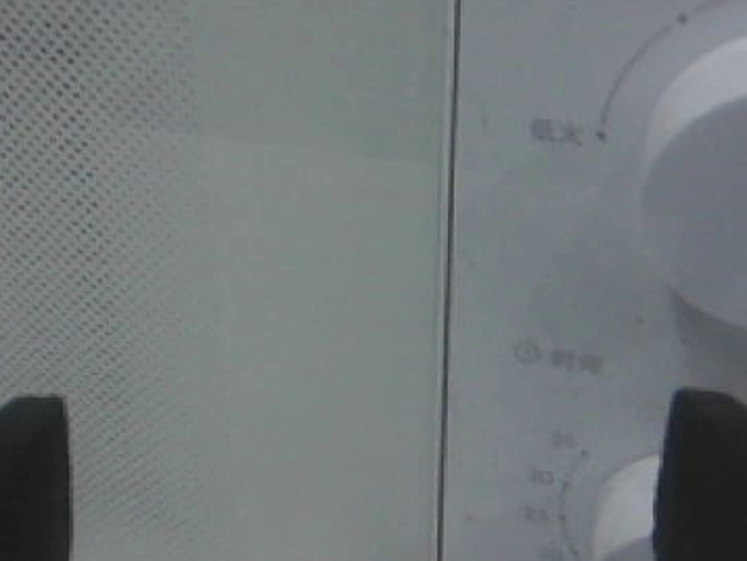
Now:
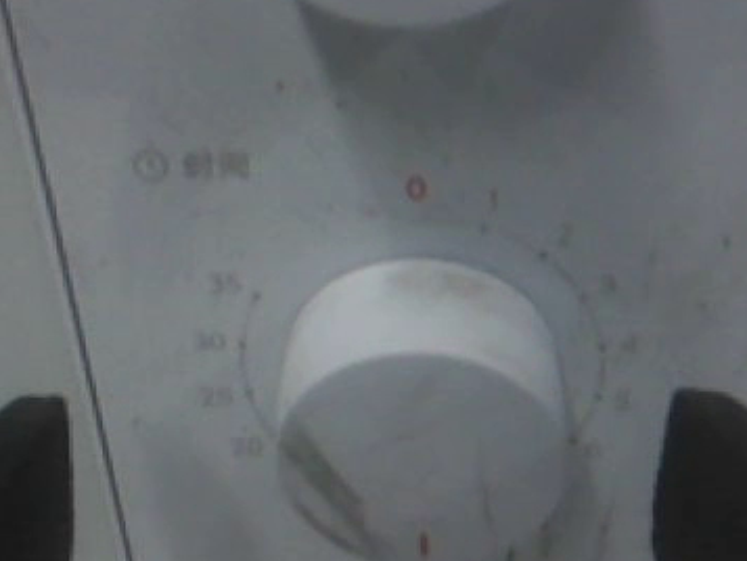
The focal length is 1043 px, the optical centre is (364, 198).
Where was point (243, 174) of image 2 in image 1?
[596, 370]
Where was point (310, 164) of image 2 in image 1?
[650, 373]
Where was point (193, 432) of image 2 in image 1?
[511, 535]
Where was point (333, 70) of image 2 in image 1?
[684, 315]
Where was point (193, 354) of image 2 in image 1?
[525, 482]
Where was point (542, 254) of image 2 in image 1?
out of view
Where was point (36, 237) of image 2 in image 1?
[428, 380]
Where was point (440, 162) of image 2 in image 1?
out of view
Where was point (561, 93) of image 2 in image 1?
out of view
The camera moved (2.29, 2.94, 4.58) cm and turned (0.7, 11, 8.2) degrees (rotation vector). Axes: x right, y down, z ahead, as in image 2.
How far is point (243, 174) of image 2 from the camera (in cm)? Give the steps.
Same point in image 1: (596, 370)
Lens distortion: small
With the camera's turn undone = (596, 370) rotated by (-0.7, -11, -8.2) degrees = (415, 359)
Disparity in y = 359 - 174 = 185 px
Pixels from centre = 359 - 198 = 161 px
Depth = (focal length · move down - pixels from centre · move ahead) / disparity = (1043 · 2.94 - 161 · 4.58) / 185 = (3066.42 - 737.38) / 185 = 2329.04 / 185 = 12.6 cm
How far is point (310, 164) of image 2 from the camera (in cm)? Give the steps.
Same point in image 1: (650, 373)
Lens distortion: small
With the camera's turn undone = (650, 373) rotated by (-0.7, -11, -8.2) degrees = (466, 353)
Disparity in y = 353 - 164 = 189 px
Pixels from centre = 353 - 198 = 155 px
Depth = (focal length · move down - pixels from centre · move ahead) / disparity = (1043 · 2.94 - 155 · 4.58) / 189 = (3066.42 - 709.9) / 189 = 2356.52 / 189 = 12.5 cm
